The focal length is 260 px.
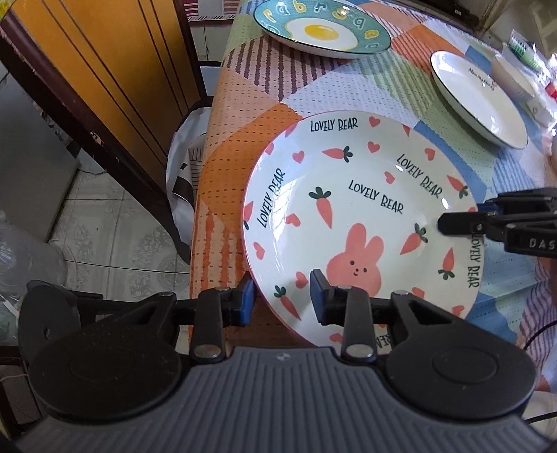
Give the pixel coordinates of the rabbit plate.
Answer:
(358,223)

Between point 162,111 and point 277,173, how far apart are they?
41.2 cm

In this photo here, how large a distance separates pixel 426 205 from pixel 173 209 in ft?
1.475

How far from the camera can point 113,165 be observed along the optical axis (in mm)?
313

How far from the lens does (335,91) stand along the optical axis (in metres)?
0.265

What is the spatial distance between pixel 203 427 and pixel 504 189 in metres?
0.373

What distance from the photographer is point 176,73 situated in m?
0.472

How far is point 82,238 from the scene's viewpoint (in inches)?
35.35

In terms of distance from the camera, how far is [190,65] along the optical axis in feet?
1.664

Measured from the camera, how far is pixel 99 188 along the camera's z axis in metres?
0.999

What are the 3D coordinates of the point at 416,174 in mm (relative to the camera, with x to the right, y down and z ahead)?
(114, -35, 198)

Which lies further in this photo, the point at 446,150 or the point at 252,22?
the point at 252,22

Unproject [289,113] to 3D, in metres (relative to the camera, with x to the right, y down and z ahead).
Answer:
(0.007, -0.100, 0.243)

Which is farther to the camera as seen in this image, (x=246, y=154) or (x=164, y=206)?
(x=164, y=206)

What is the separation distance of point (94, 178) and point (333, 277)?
1.291 m

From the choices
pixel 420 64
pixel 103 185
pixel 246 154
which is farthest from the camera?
pixel 103 185

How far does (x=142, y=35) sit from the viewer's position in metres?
0.328

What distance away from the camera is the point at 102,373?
0.043m
